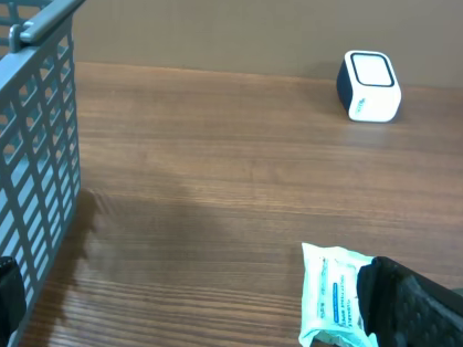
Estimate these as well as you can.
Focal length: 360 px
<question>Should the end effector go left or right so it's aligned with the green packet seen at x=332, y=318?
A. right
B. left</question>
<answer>A</answer>
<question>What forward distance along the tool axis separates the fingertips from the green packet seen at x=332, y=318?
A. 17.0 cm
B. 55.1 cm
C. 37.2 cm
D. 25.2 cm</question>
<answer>A</answer>
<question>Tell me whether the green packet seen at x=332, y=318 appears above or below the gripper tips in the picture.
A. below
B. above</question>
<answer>A</answer>
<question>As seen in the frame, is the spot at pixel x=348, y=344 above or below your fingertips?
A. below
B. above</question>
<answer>A</answer>
